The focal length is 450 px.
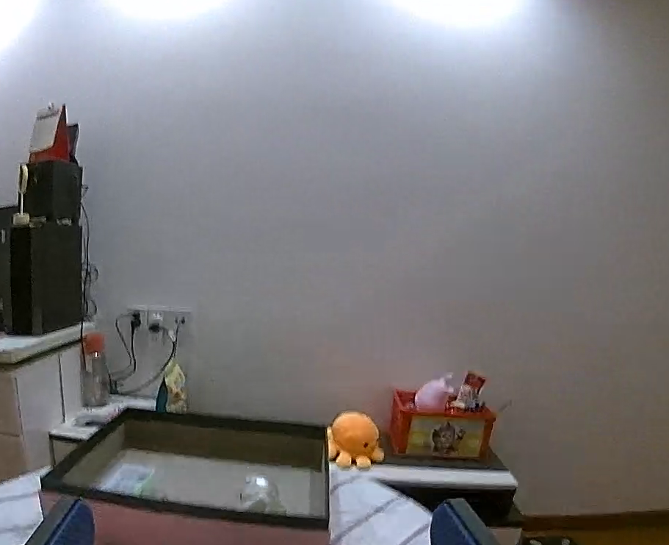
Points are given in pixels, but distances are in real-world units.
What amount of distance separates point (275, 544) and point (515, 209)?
150.2 centimetres

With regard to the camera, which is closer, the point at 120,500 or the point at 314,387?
the point at 120,500

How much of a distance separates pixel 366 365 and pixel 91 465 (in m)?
1.19

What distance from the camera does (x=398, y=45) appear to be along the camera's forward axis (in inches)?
61.04

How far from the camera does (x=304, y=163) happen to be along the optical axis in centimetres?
153.6

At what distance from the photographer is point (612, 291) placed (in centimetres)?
157.5

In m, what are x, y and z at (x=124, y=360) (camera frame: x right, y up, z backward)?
(-0.765, -0.300, -1.503)

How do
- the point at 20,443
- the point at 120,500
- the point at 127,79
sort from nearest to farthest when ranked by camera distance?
the point at 120,500 < the point at 20,443 < the point at 127,79

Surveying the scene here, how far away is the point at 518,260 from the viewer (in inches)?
61.48

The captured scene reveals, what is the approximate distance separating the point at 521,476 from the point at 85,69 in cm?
237.7

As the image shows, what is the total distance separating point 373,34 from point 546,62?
2.311 ft

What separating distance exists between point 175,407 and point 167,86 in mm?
1175

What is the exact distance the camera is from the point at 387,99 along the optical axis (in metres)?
1.55

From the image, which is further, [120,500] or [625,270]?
[625,270]

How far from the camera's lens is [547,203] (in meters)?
1.57

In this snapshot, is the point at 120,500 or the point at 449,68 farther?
the point at 449,68

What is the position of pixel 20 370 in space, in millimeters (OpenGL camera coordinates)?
(-862, -232, -1008)

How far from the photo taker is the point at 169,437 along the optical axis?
1.779 feet

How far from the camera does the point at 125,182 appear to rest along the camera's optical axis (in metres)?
1.51

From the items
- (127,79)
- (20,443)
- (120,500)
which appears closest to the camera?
(120,500)

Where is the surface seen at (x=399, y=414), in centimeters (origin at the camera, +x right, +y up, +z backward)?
(21.3, -44.0, -138.0)

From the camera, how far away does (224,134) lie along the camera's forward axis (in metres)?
1.52

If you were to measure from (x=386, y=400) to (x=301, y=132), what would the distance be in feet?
3.21
